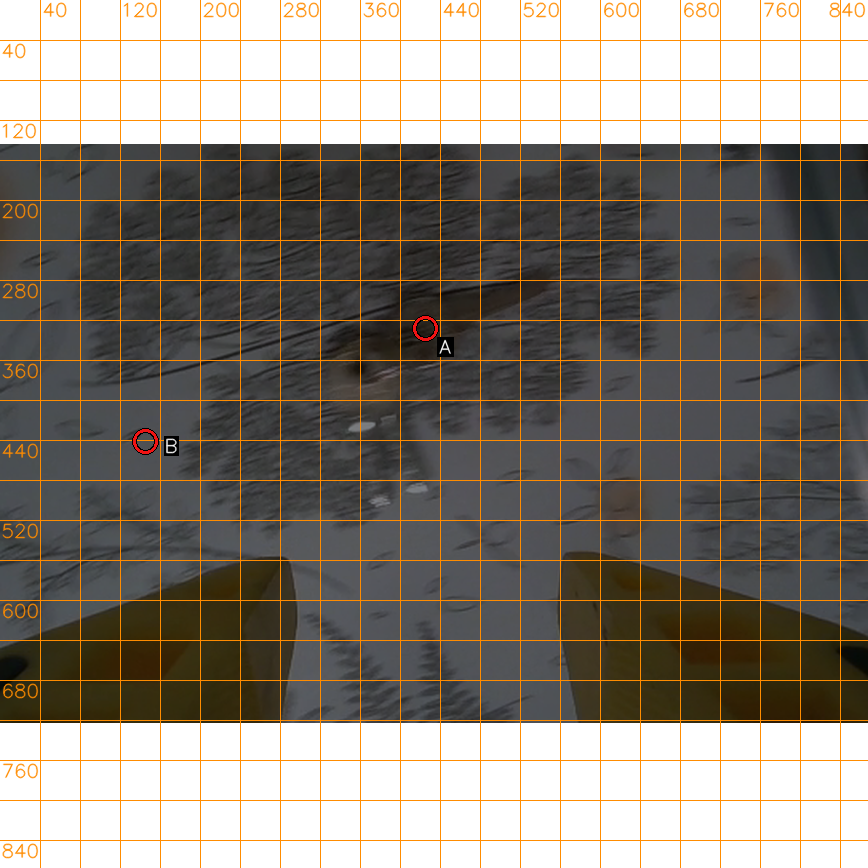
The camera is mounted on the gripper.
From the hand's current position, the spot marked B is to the left.
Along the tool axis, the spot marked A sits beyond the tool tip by 6 centimeters.
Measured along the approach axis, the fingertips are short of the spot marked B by 5 centimeters.
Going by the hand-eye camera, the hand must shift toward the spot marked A up.
